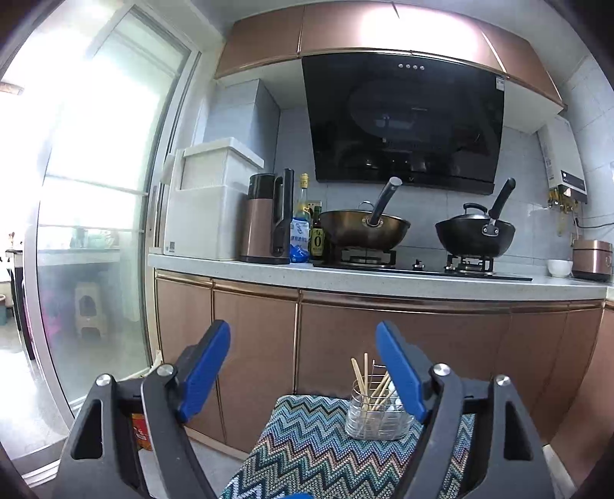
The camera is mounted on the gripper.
For the zigzag-patterned woven cloth at (307, 449) and point (116, 340), which is farther from the camera? Point (116, 340) is the farther one.
Compute the depth difference, point (242, 402) minus point (383, 305). Roughly is fine. Approximately 12 cm.
I'd like to know the distance between the zigzag-patterned woven cloth at (307, 449) and point (178, 102). Roughly is fine. I'd say 141 cm.
